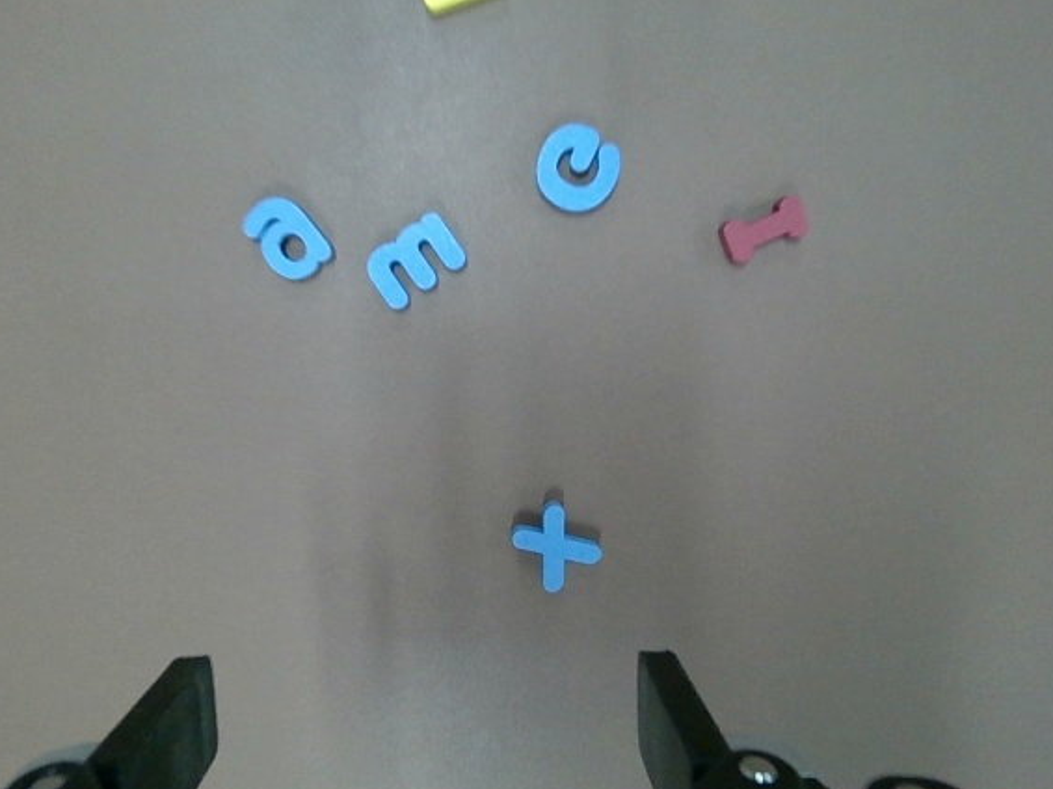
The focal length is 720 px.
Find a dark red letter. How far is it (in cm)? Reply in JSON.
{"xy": [765, 229], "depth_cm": 27.9}
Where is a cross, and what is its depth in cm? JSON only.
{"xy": [559, 546], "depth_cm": 30.0}
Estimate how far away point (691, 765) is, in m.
0.11
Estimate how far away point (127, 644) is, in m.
0.32
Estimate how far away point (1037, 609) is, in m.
0.31
